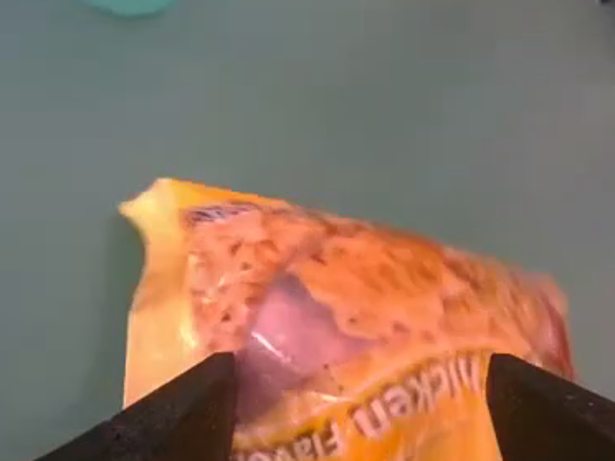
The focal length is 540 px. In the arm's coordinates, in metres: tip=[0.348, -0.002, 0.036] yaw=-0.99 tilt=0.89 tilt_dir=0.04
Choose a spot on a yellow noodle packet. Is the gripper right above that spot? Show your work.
Yellow noodle packet: at (344, 377)
Spot straight below the gripper: (353, 379)
Gap right in the picture ≈ -0.001 m
Gap up in the picture ≈ 0.000 m
Picture right, in the arm's axes = (cos(yaw), sin(yaw)) = (cos(-0.99), sin(-0.99)) = (0.549, -0.836)
Picture up, in the arm's axes = (-sin(yaw), cos(yaw)) = (0.836, 0.549)
Move = gap right · picture right + gap up · picture up = -0.001 · (0.549, -0.836) + 0.000 · (0.836, 0.549) = (-0.001, 0.001) m
Target = tip + move = (0.348, -0.002) + (-0.001, 0.001) = (0.347, -0.001) m
Length of the move = √((-0.001)² + 0.001²) = 0.001 m
Lined up (within 0.02 m)? 0.001 < 0.02, so yes
